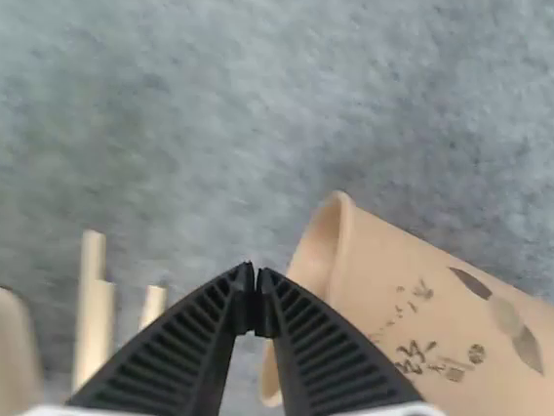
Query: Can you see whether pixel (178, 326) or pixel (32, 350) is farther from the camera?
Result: pixel (32, 350)
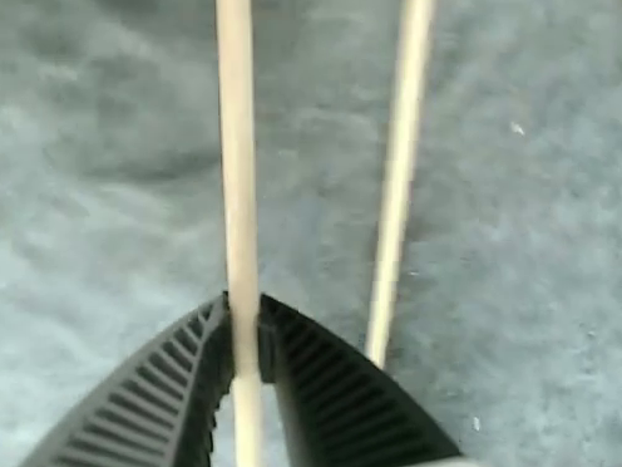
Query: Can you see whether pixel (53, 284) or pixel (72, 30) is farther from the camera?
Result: pixel (53, 284)
